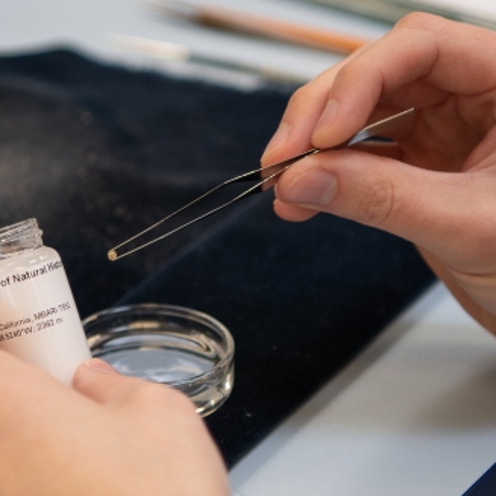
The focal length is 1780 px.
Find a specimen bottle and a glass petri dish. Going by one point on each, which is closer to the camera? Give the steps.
Specimen bottle: at (29, 301), depth ≈ 54.9 cm
Glass petri dish: at (167, 349), depth ≈ 62.9 cm
Depths: 54.9 < 62.9
Closer: specimen bottle
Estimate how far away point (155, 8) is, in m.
0.907
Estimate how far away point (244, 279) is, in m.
0.666
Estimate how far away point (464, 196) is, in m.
0.585
